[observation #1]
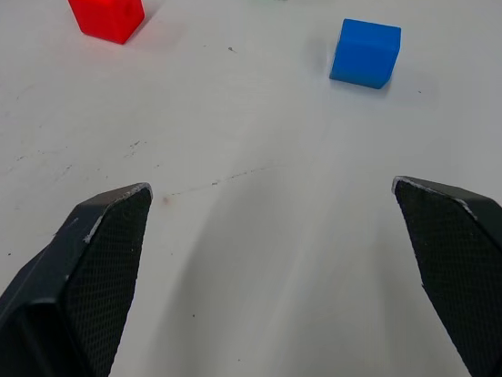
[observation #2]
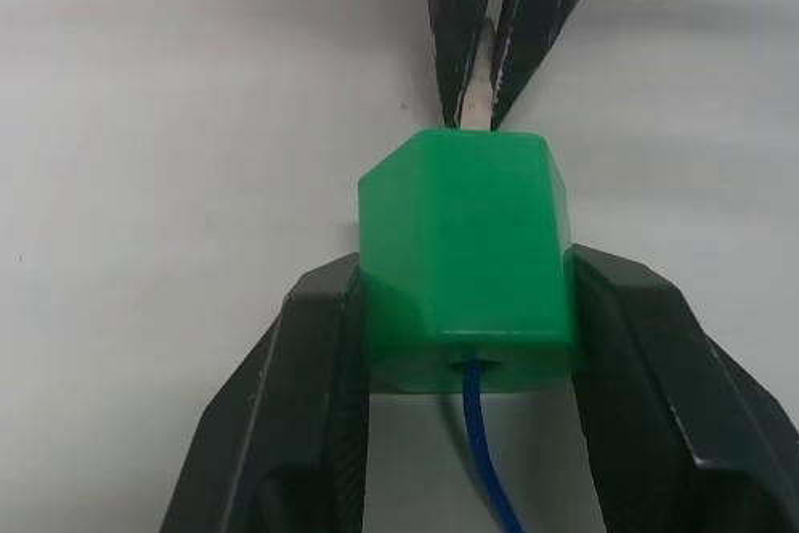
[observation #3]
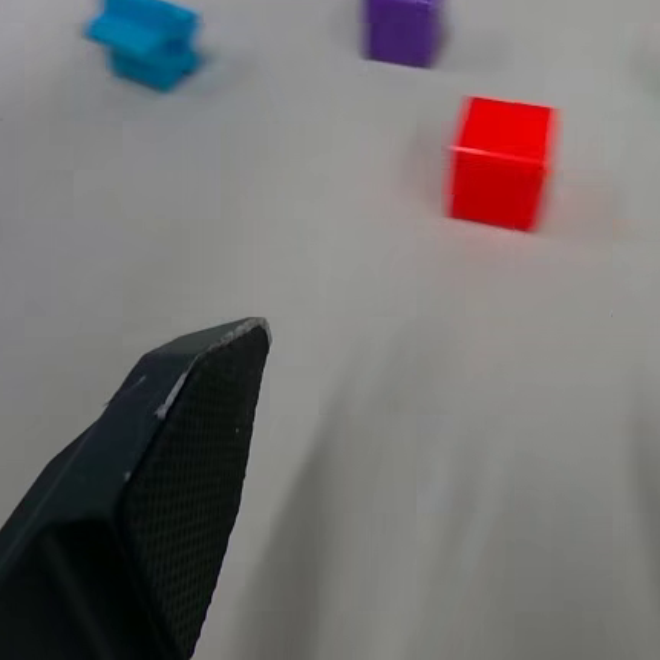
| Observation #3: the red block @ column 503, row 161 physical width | 3 cm |
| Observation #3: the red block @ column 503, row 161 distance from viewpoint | 18 cm |
